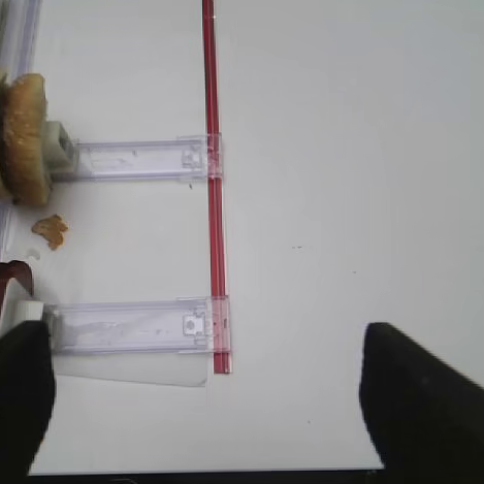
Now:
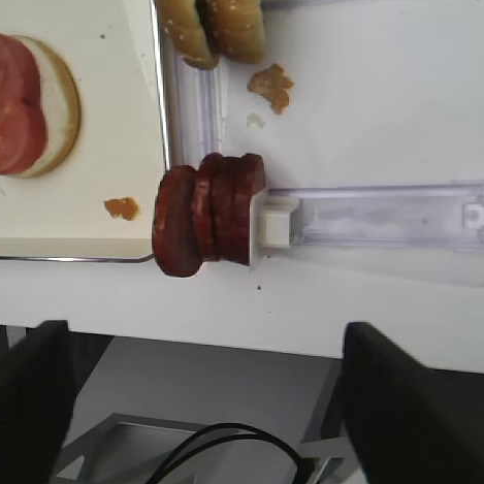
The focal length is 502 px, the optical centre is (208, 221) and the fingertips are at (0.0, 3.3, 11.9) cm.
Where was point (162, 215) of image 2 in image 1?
out of view
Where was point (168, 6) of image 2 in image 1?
out of view
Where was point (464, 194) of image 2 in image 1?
[184, 308]
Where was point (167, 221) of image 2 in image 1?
out of view
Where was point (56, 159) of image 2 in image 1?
out of view
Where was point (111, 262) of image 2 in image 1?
out of view
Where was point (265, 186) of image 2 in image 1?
[32, 295]
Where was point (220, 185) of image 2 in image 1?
out of view
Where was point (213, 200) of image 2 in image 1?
out of view
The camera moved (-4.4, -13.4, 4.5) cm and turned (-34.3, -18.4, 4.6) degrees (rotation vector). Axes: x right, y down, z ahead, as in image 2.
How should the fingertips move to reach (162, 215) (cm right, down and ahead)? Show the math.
Same point in image 1: out of view, so can't triangulate
Depth ≈ 24.6 cm
Right of the camera = (x - centre x) · depth / focal length = (162 - 208) · 24.6 / 502 = -2.3 cm
Down from the camera = (y - centre y) · depth / focal length = (215 - 221) · 24.6 / 502 = -0.3 cm
From the fingertips = (right, down, depth) - fingertips = (-2.3, -0.3, 24.6) - (0.0, 3.3, 11.9) = (-2.3, -3.6, 12.7) cm
Between the fingers? no
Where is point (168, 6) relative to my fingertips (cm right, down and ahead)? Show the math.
Same point in image 1: out of view, so can't triangulate
Depth ≈ 21.8 cm
Right of the camera = (x - centre x) · depth / focal length = (168 - 208) · 21.8 / 502 = -1.7 cm
Down from the camera = (y - centre y) · depth / focal length = (6 - 221) · 21.8 / 502 = -9.3 cm
From the fingertips = (right, down, depth) - fingertips = (-1.7, -9.3, 21.8) - (0.0, 3.3, 11.9) = (-1.7, -12.6, 9.9) cm
Between the fingers? no
